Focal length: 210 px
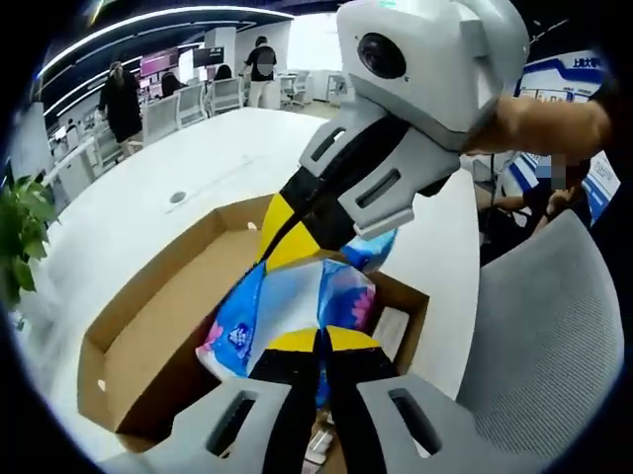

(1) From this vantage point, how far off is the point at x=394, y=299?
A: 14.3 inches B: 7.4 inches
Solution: B
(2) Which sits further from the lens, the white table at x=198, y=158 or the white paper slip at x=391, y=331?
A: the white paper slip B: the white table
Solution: B
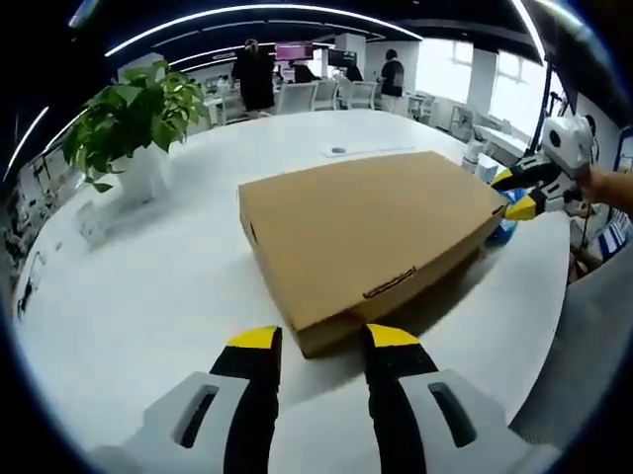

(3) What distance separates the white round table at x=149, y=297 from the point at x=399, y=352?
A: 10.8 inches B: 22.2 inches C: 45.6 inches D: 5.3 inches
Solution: A
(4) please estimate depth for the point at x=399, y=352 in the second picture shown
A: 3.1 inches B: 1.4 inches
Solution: A
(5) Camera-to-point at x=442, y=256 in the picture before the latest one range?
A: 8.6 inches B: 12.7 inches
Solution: B
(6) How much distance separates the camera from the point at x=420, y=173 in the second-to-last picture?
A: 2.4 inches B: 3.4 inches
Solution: B
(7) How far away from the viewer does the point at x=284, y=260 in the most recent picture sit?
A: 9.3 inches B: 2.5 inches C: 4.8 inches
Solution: C
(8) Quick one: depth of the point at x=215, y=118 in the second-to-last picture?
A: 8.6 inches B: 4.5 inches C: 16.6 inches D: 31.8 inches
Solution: D
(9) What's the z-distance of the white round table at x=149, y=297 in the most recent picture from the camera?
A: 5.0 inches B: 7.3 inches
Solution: B
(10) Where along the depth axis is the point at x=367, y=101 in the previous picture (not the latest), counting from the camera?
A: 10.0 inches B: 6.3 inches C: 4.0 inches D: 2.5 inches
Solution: C
